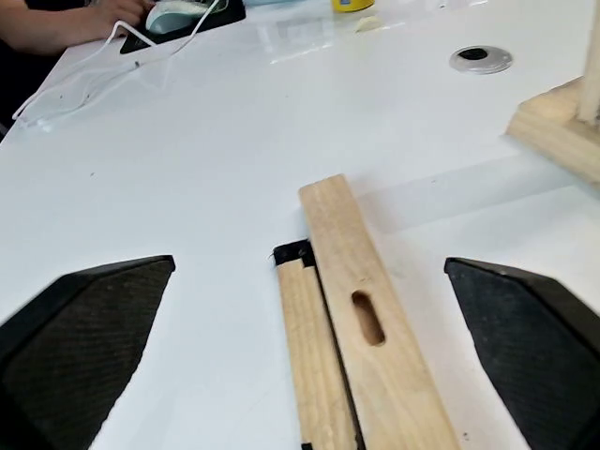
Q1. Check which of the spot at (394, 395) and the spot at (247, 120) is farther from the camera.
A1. I'd go with the spot at (247, 120).

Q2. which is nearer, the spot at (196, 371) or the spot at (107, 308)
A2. Closer: the spot at (107, 308)

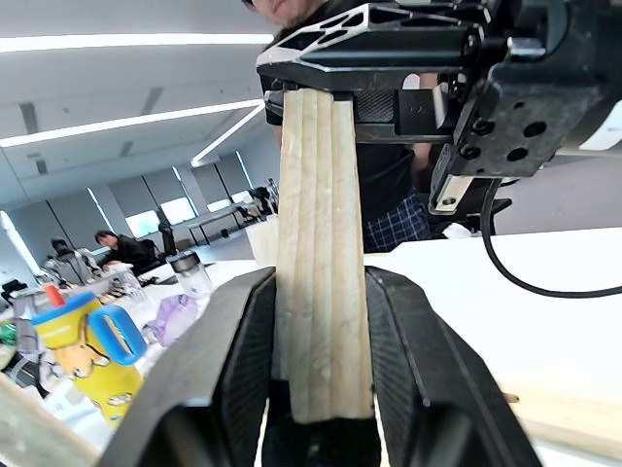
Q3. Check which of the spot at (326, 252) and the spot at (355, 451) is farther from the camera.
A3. I'd go with the spot at (326, 252).

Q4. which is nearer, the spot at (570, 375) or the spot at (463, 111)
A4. Closer: the spot at (463, 111)

